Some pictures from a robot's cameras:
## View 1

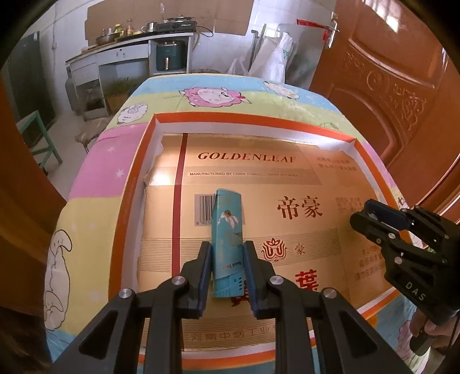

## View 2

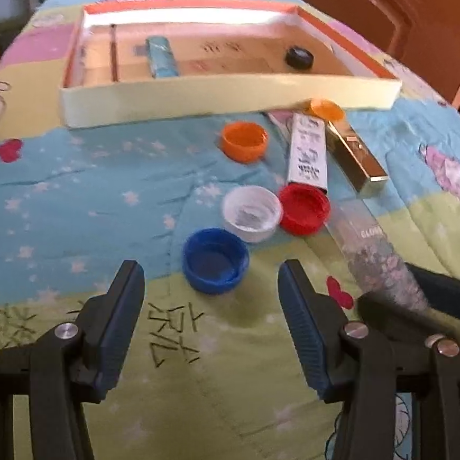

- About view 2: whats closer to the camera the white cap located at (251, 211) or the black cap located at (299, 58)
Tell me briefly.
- the white cap
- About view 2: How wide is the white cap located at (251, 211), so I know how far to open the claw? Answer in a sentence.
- I'd estimate 32 millimeters.
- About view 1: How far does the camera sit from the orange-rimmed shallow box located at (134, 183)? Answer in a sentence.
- It's about 131 millimeters away.
